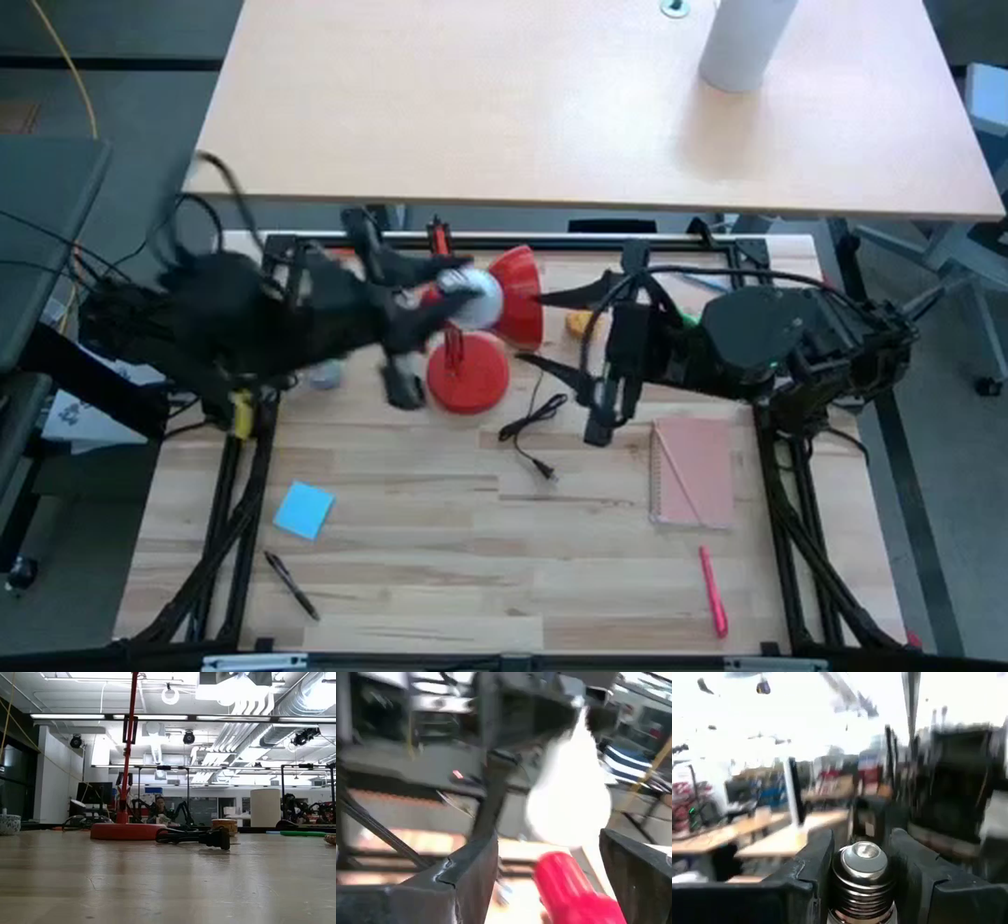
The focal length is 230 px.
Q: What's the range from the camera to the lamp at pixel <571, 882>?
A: roughly 22.9 cm
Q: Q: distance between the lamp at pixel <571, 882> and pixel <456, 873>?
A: roughly 19.6 cm
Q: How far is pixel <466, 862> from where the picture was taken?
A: roughly 7.2 cm
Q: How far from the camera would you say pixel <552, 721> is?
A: roughly 14.9 cm
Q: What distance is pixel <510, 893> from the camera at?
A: roughly 68.0 cm
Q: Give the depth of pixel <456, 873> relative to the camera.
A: roughly 6.6 cm
